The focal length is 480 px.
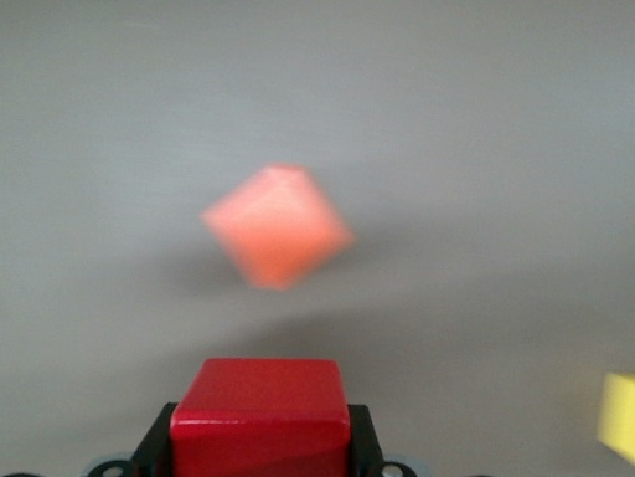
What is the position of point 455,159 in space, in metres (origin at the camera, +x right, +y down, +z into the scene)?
(0.086, -0.049, 0.306)

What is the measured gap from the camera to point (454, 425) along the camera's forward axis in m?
0.320

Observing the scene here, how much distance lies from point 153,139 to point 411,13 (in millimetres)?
175

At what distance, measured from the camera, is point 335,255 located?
11.94 inches

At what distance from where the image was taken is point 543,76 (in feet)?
1.011

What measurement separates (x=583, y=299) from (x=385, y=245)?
0.138 metres

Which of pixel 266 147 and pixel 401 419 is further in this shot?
pixel 401 419

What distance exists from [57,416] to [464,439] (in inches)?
10.42

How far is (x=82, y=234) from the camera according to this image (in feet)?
0.940

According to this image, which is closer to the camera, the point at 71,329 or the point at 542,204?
the point at 71,329

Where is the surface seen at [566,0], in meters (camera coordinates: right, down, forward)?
(0.154, -0.147, 0.306)

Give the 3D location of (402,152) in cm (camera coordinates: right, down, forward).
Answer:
(5.3, -5.3, 30.3)

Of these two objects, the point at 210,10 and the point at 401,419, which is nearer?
the point at 210,10

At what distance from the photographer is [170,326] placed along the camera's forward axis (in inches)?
11.65

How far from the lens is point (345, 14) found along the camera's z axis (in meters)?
0.293

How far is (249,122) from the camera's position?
0.958 ft

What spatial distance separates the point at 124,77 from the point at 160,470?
0.233m

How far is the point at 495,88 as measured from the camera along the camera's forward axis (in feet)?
1.003

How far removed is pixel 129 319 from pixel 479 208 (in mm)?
231

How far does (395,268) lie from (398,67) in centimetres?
12.4

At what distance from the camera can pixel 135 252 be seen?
291 mm
